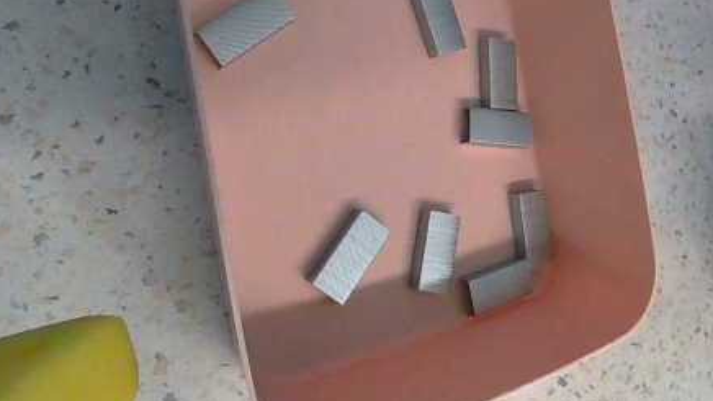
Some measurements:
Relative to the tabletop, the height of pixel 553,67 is 1.8 cm.
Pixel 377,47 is 0.0 cm above the tabletop.
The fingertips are 10.4 cm off the tabletop.
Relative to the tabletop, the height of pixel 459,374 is 2.8 cm.
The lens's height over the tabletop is 18.8 cm.
